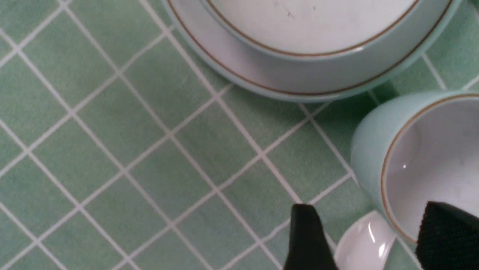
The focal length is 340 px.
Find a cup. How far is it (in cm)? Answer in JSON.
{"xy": [414, 146], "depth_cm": 22.6}
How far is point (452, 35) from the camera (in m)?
0.212
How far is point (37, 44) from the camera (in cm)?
20.6
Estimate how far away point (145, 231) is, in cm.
23.2
